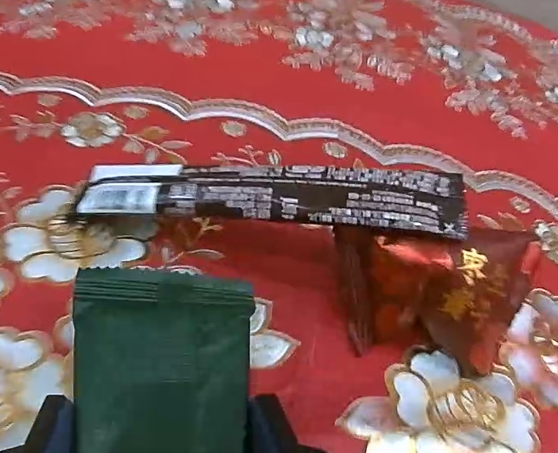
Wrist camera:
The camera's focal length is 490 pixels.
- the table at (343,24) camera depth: 34.3 centimetres.
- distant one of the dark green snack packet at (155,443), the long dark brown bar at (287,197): The long dark brown bar.
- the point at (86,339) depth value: 11.7 centimetres.
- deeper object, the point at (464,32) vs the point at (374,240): The point at (464,32).
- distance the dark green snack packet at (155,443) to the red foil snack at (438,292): 9.6 centimetres.
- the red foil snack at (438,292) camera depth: 15.0 centimetres.
